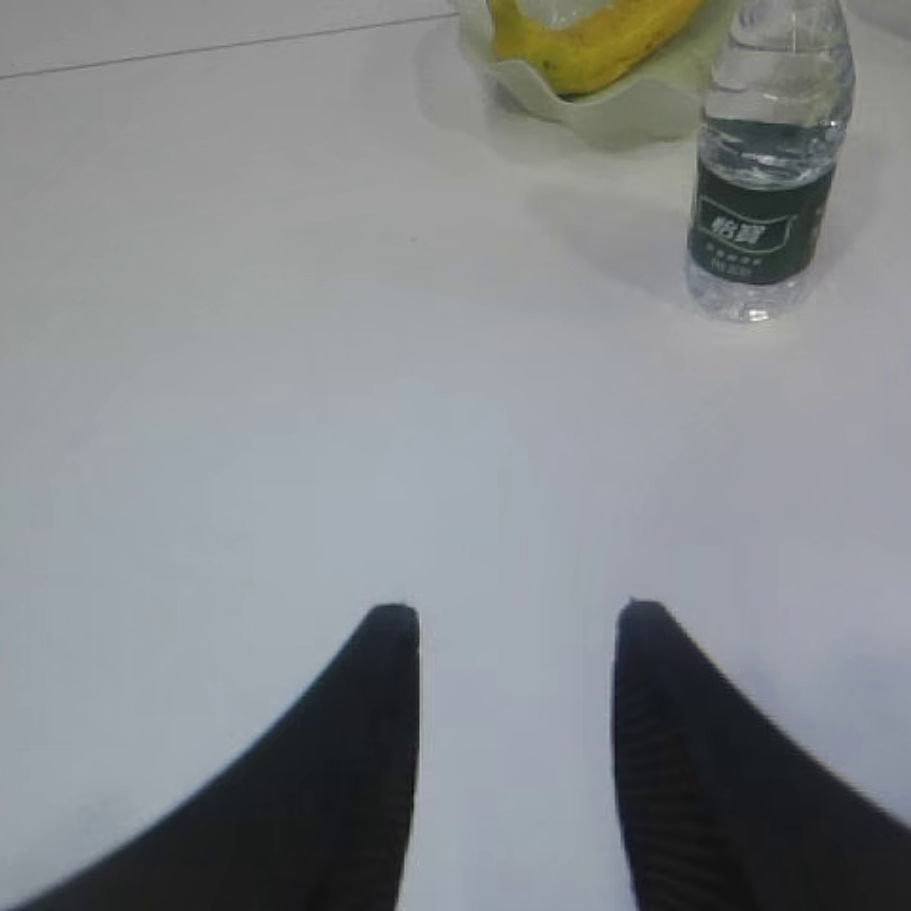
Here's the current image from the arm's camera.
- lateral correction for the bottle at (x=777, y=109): right by 104 millimetres
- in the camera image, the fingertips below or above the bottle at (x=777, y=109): below
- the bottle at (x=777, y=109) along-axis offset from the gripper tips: 289 millimetres
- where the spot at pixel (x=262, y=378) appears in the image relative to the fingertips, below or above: above
